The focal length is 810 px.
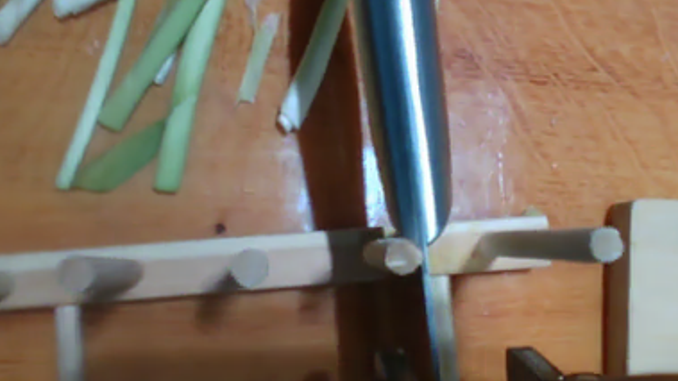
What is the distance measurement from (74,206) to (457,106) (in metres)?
0.149

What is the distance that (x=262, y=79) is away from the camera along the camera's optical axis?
30.6 centimetres

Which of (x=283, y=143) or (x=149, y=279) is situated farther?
(x=283, y=143)

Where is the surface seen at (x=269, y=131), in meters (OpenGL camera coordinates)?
(-0.026, 0.022, -0.305)

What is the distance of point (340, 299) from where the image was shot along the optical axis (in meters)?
0.302

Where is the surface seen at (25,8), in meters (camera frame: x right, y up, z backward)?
(-0.116, 0.068, -0.298)

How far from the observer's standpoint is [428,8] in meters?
0.213

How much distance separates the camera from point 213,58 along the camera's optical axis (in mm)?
305

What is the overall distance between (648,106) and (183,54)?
0.593 ft

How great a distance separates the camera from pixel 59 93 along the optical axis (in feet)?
0.983

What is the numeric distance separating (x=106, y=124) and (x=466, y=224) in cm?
13.6

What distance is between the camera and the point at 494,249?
11.01 inches

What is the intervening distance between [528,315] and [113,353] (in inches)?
6.07

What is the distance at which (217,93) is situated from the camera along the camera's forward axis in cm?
30.5

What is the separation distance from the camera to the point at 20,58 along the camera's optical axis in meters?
0.300

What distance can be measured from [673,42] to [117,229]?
227 millimetres

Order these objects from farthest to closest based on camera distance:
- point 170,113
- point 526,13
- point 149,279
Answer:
point 526,13, point 170,113, point 149,279

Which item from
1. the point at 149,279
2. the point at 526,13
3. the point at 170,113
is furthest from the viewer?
the point at 526,13

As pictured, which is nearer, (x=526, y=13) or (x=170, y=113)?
(x=170, y=113)

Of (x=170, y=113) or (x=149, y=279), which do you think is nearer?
(x=149, y=279)

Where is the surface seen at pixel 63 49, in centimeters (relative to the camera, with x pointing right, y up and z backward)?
(-10.3, 5.3, -30.1)

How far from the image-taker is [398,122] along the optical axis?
20.9 centimetres

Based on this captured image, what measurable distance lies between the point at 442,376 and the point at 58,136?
0.166 meters
